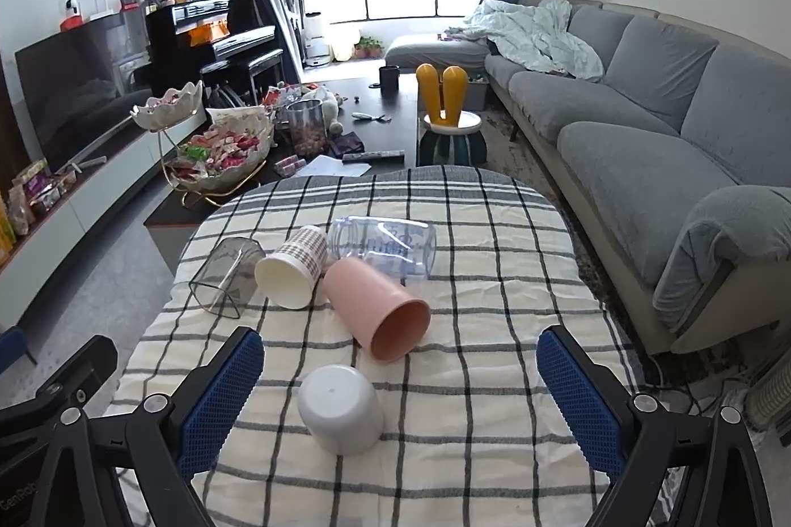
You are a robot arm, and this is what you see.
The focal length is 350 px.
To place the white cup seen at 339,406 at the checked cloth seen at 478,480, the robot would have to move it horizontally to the right in the image.
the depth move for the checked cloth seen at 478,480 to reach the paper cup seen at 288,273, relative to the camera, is farther
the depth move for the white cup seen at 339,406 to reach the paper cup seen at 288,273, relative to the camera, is farther
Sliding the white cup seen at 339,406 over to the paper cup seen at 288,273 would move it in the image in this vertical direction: up.
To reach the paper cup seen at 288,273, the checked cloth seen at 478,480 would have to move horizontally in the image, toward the left.
